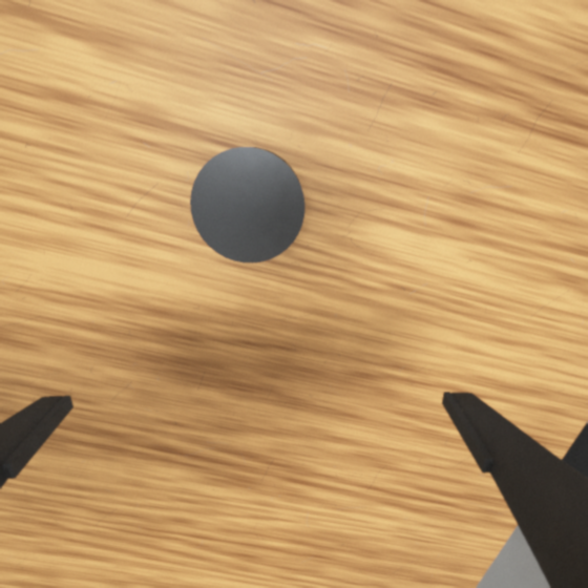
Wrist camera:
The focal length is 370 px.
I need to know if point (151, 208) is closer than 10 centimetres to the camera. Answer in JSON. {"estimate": false}
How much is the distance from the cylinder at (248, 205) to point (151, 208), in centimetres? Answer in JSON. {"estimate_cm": 6.1}
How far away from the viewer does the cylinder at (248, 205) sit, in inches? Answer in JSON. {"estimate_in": 7.1}
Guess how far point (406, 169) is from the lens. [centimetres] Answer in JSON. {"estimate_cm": 20.0}
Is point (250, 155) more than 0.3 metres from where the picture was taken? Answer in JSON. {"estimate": false}
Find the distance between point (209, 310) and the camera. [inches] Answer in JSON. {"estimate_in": 9.0}
